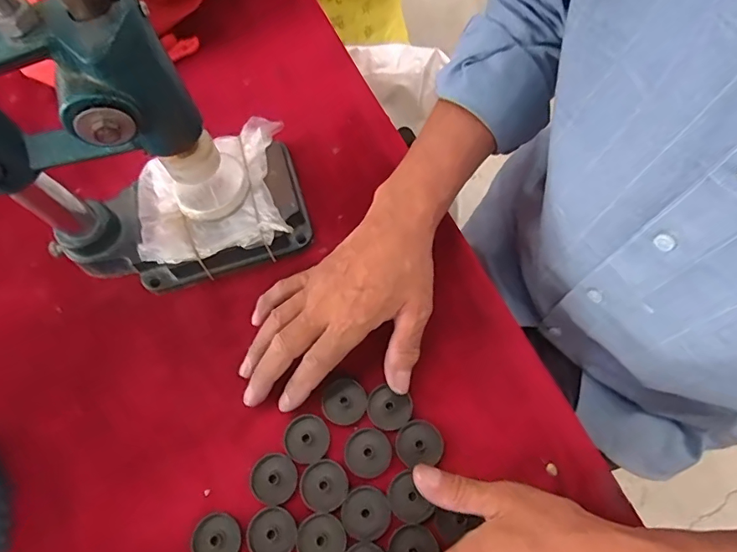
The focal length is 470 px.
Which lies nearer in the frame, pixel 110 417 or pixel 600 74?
pixel 600 74

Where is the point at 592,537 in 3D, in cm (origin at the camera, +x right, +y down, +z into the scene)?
(13.0, 15.1, 27.4)

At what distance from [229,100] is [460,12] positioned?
127.6 centimetres

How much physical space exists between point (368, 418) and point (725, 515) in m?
0.948

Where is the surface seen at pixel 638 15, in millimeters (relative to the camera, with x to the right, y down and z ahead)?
(140, -135, 245)

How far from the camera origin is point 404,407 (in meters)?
0.349

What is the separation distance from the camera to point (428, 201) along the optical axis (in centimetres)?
35.1

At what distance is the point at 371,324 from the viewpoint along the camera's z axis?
33.2 centimetres

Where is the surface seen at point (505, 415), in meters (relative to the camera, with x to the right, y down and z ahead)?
(0.103, 0.105, 0.355)

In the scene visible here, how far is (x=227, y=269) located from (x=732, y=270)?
1.122 ft

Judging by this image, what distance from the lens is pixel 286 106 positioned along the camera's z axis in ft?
1.551

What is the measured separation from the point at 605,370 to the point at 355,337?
219 millimetres

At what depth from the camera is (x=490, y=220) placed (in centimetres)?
52.7

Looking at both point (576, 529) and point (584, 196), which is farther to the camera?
point (584, 196)

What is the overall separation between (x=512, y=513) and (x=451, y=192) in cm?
21.9

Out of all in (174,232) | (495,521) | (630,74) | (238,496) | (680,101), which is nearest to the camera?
(680,101)

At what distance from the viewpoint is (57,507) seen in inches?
13.02

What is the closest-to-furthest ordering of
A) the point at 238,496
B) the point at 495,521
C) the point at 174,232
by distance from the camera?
the point at 495,521
the point at 238,496
the point at 174,232

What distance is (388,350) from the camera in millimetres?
344

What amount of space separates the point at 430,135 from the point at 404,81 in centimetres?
39.4

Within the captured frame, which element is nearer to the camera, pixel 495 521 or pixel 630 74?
pixel 630 74

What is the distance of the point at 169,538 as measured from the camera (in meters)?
0.325

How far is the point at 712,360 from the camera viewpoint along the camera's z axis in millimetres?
283
